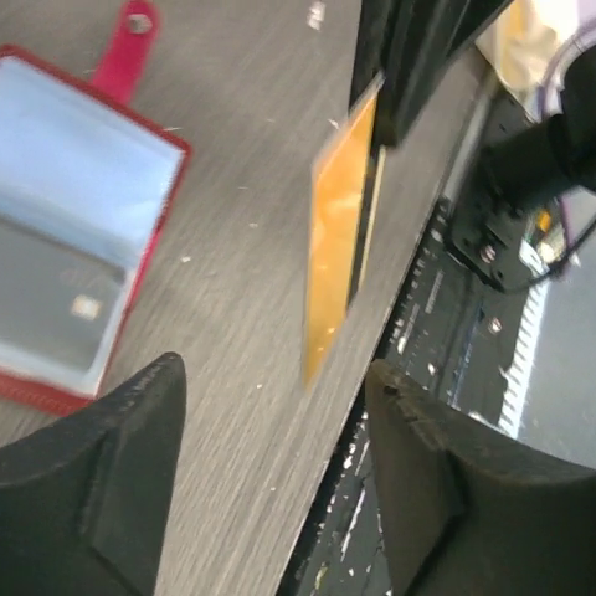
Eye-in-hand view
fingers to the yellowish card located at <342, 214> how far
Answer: Approximately 4.9 cm.
